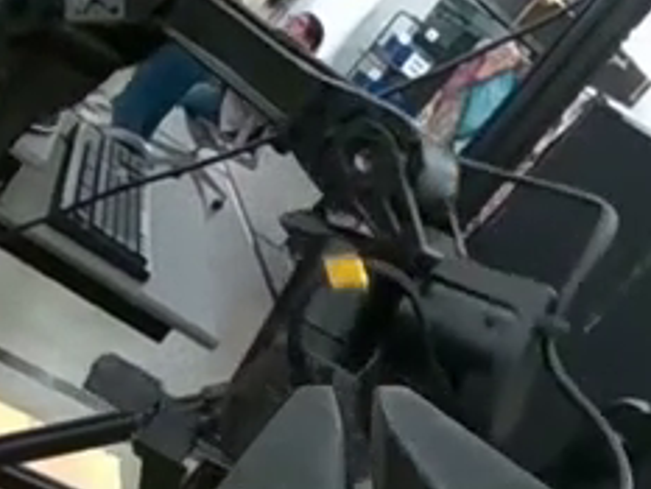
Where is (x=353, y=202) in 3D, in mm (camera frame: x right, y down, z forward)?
(13, -21, 455)

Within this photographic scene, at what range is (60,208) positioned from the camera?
116.3 cm

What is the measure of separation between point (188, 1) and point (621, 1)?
34.1cm

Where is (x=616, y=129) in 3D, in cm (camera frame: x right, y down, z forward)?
(115.8, -45.9, 370.7)

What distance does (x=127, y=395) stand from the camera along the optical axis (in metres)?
0.428

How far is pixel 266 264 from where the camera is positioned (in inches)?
189.09

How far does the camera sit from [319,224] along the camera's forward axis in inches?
18.96

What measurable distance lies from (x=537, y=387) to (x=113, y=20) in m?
0.322

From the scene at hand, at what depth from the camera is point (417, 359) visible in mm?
431

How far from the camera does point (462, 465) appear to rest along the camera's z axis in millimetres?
83

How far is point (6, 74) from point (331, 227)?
0.247 meters

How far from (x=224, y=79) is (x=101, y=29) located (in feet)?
0.321

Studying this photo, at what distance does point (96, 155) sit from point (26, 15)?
877 mm

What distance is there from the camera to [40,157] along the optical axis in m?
1.133

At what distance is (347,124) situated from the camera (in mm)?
459

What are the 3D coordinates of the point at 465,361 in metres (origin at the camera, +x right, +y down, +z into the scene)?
(0.063, 0.054, 0.419)

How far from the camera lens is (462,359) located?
16.54 inches

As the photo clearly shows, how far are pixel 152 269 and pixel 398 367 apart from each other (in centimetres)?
87.7
